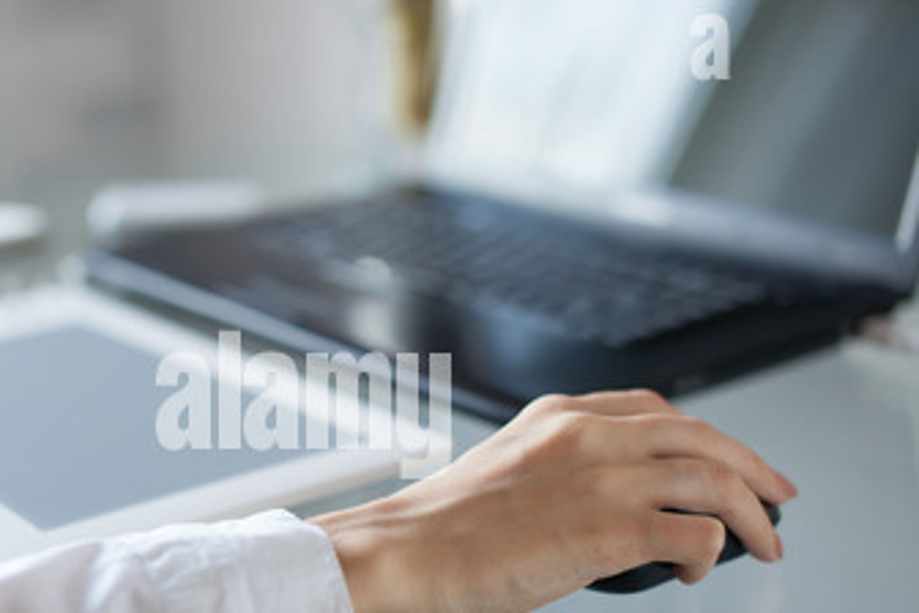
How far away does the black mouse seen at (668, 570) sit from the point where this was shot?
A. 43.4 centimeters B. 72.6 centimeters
B
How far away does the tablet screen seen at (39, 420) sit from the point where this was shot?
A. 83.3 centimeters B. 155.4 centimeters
A
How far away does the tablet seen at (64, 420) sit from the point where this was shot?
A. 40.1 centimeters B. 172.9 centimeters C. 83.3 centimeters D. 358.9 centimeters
C
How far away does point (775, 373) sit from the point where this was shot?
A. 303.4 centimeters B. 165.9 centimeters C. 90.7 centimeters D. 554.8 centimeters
C
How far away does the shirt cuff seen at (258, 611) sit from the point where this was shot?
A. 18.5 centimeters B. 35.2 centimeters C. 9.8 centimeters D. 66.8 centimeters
D
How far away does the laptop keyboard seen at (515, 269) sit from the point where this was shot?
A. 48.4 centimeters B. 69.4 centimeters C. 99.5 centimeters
C
